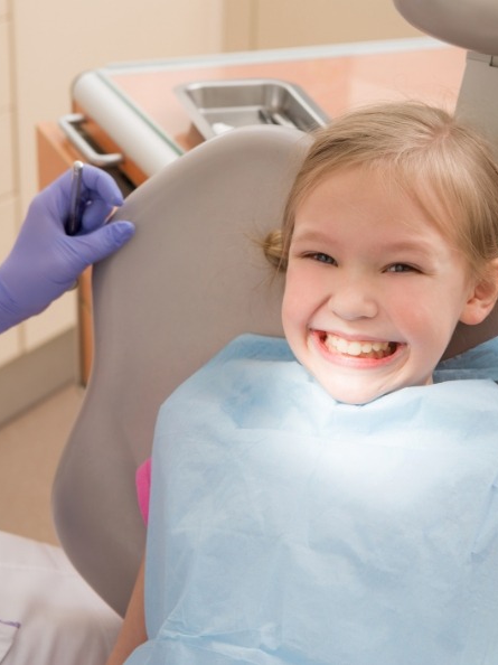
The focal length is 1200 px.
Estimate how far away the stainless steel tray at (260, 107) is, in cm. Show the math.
Opposite edges: (175, 89), (327, 121)
Physical size ≈ 22.2 cm
Size in the image = sqrt((327 - 175)^2 + (121 - 89)^2) = 155 px
Distance from the camera = focal length * physical size / size in the image = 1200 * 22.2 / 155 = 171.9 cm
